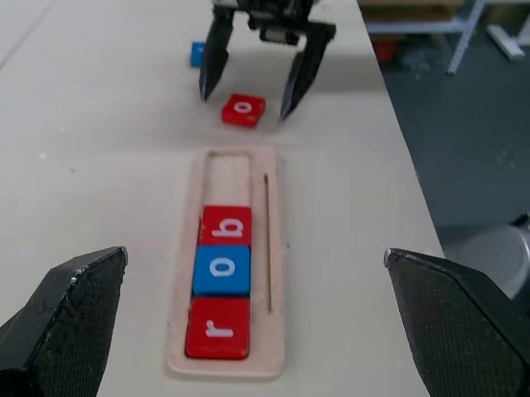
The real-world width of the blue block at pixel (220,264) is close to 0.030 m.
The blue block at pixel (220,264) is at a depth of 0.212 m.
